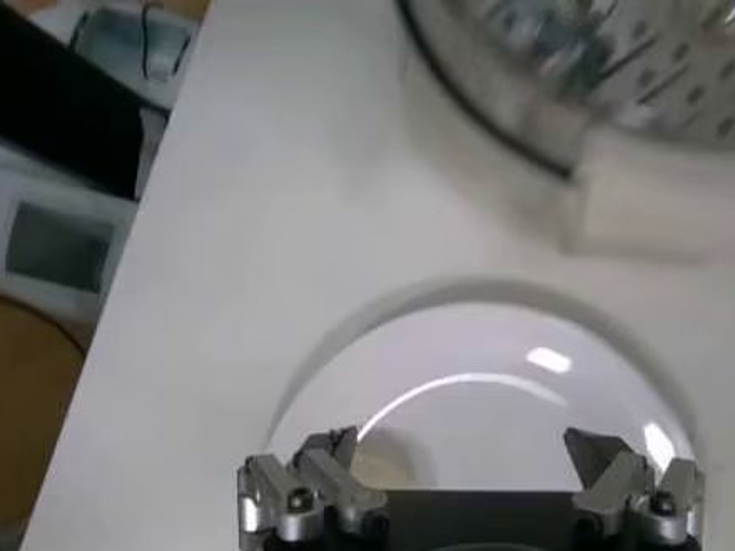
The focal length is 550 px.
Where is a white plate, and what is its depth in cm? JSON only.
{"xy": [461, 386], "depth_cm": 39.7}
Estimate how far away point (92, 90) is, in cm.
81.0
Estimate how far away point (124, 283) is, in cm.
40.6
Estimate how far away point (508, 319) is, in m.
0.394
